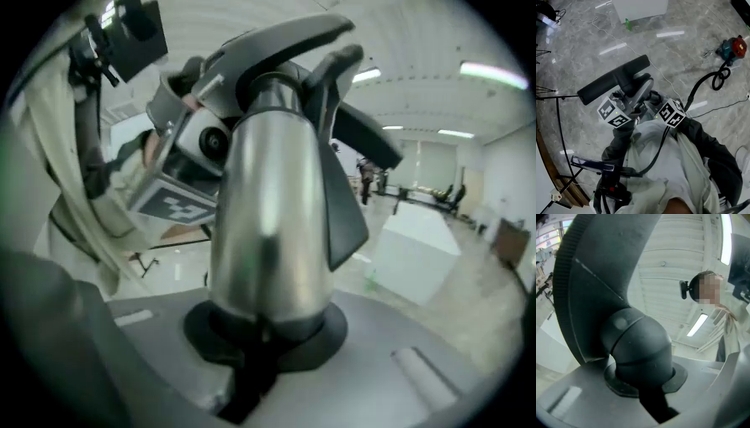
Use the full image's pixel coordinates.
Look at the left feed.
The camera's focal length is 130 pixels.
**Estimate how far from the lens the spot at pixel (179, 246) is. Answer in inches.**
I'd estimate 66.0 in.

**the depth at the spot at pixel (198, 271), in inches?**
48.3 in from the camera.

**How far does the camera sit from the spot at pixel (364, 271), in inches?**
Somewhere near 42.4 in.

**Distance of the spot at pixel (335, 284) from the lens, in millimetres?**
Roughly 995 mm from the viewpoint.

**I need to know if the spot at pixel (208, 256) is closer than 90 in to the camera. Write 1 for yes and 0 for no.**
1

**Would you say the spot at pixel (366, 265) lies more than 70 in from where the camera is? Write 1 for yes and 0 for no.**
0

